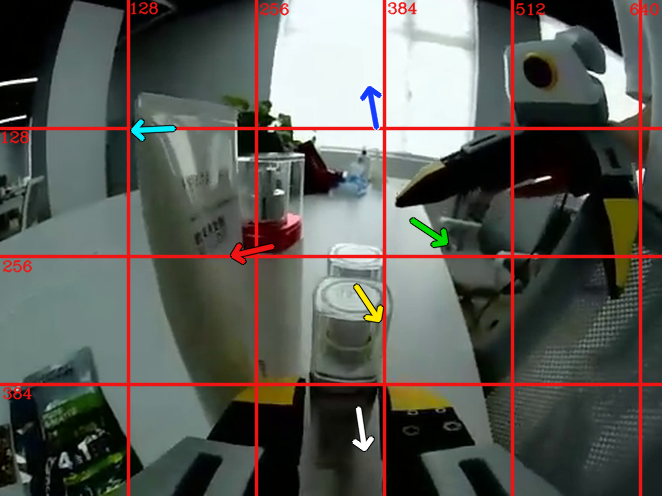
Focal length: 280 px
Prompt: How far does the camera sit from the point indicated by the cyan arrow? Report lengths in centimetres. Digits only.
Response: 238.9

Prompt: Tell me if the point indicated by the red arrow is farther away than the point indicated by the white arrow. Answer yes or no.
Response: No

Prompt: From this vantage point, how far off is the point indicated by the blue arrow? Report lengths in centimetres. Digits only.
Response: 207.8

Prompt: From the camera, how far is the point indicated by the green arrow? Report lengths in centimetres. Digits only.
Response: 175.8

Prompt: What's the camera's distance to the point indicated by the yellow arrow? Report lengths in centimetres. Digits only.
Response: 9.5

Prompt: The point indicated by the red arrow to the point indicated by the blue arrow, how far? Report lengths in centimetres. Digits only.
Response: 242.5

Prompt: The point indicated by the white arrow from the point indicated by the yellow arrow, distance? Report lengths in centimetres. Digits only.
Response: 11.3

